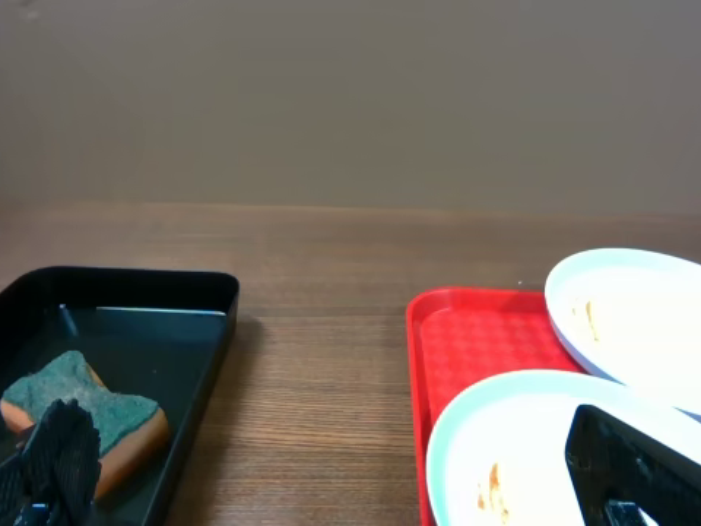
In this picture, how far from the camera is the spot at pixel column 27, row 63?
approximately 21.0 inches
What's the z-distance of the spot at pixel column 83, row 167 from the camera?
approximately 23.6 inches
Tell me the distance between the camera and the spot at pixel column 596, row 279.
approximately 16.3 inches
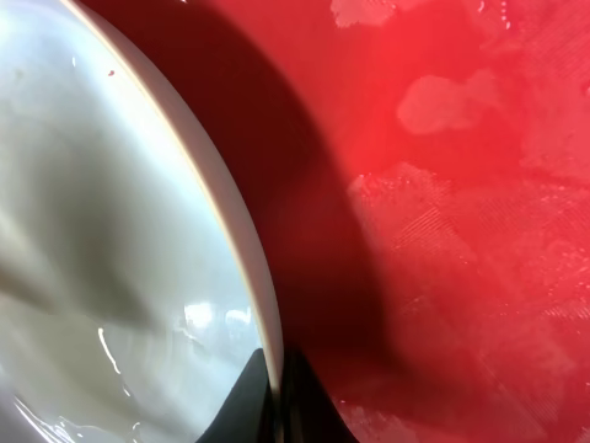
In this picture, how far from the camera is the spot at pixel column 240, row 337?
approximately 3.9 inches
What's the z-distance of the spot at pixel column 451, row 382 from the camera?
approximately 3.2 inches
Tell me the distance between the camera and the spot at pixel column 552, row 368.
approximately 2.9 inches
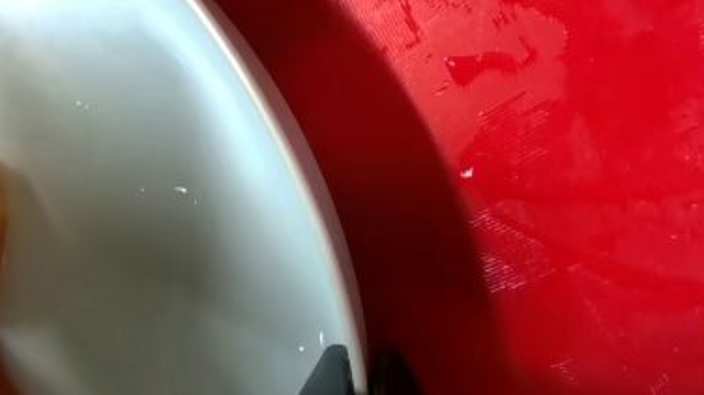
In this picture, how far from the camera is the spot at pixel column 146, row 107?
approximately 4.1 inches
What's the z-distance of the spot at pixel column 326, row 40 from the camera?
approximately 3.6 inches
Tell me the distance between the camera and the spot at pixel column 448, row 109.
approximately 3.4 inches
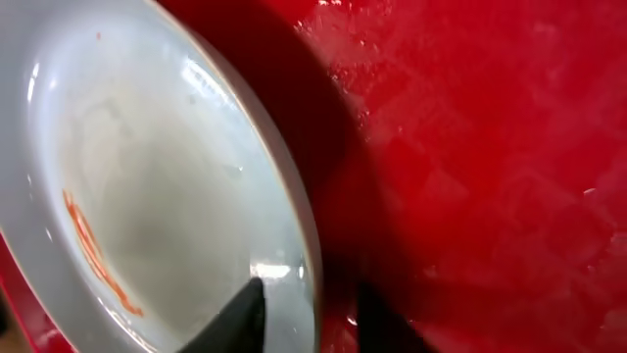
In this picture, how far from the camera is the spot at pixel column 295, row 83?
approximately 3.4 inches
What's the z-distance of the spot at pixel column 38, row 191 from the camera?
approximately 6.6 inches
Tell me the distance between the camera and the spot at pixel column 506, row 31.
approximately 2.5 inches
